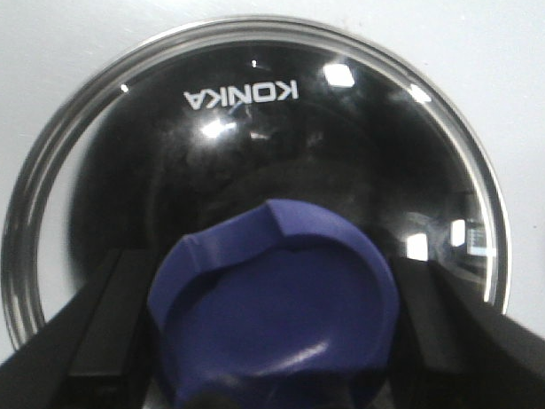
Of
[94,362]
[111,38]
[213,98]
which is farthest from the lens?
[111,38]

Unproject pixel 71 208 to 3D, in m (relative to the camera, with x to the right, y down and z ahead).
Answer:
(-0.085, 0.002, 0.186)

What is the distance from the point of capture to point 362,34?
9.90 inches

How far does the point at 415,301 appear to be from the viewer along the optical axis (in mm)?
94

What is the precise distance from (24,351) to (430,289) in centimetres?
8.0

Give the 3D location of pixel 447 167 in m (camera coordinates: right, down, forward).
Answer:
(0.075, -0.016, 0.186)

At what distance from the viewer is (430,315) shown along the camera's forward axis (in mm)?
90

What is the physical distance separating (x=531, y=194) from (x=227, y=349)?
9.46 inches

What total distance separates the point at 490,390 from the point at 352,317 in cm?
2.7

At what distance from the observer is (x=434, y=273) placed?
0.332 feet

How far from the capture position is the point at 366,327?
0.298 feet

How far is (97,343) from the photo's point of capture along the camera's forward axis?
0.260 ft

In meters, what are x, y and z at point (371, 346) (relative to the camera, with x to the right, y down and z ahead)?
(0.020, 0.029, 0.090)

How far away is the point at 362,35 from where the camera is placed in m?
0.252

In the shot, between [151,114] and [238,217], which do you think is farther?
[151,114]

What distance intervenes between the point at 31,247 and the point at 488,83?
257 mm

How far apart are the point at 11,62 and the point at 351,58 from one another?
0.644 ft

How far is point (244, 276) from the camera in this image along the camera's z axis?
3.57 inches

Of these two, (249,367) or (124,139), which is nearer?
(249,367)

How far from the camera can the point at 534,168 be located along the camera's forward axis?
26.0 centimetres

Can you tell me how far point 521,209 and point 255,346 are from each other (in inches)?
9.12

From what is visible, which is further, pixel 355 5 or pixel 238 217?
pixel 355 5

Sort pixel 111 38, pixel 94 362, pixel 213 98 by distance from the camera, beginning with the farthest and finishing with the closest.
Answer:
1. pixel 111 38
2. pixel 213 98
3. pixel 94 362
